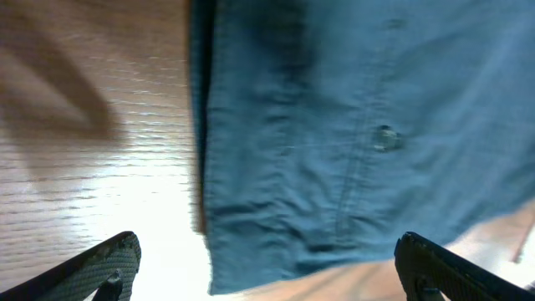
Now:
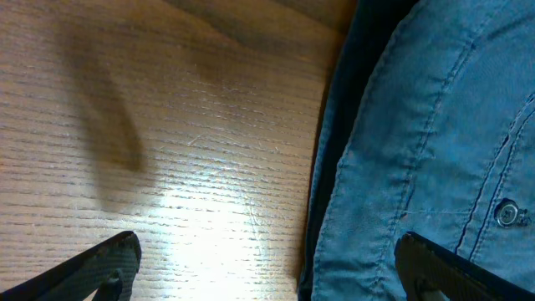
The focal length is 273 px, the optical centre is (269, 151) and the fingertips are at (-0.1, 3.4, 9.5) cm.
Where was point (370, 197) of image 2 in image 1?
[250, 137]
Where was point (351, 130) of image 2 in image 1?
[212, 68]
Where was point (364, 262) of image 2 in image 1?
[259, 202]
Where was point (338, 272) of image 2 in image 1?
[234, 216]
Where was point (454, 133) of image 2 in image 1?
[322, 65]
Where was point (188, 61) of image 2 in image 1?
out of view
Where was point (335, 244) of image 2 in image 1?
[225, 189]
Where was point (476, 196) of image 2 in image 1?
[355, 125]
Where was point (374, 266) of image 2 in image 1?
[270, 204]
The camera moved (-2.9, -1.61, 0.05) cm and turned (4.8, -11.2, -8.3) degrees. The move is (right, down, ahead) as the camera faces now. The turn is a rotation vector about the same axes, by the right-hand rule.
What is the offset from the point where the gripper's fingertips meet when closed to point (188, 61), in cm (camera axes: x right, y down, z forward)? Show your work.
Match in image 1: out of view, so can't triangulate
Depth ~ 10.7 cm
Right of the camera = (x - centre x) * depth / focal length = (188 - 269) * 10.7 / 273 = -3.2 cm
Down from the camera = (y - centre y) * depth / focal length = (61 - 151) * 10.7 / 273 = -3.5 cm
From the fingertips = (right, down, depth) - fingertips = (-3.2, -3.5, 10.7) - (-0.1, 3.4, 9.5) = (-3.1, -6.9, 1.2) cm
Is that point where the fingertips would close? no
